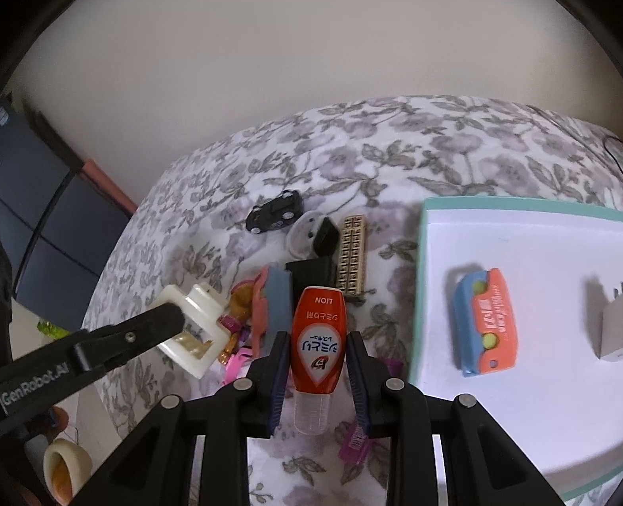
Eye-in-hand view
Give me the depth of the blanket seen at (390,162). (in m) Roughly is fine. -> Approx. 0.26m
Which has more distance from the camera: the spot at (232,310) or the orange-blue case seen at (487,322)? -> The spot at (232,310)
Camera distance of the spot at (424,155) (m)? Roughly is fine. -> Approx. 0.24m
Next: the spot at (484,383) or the spot at (262,248), which is closer to the camera? -> The spot at (484,383)
Can you estimate how far the orange-blue case seen at (487,322) is from the spot at (484,383) (m)? Roughly is fine. -> Approx. 0.04m
Say which is more distant from the camera: the orange LION bottle seen at (318,335) or the spot at (471,216). -> The spot at (471,216)
What distance is the spot at (268,83) from the camera at (m)? Roughly is fine. -> Approx. 0.42m
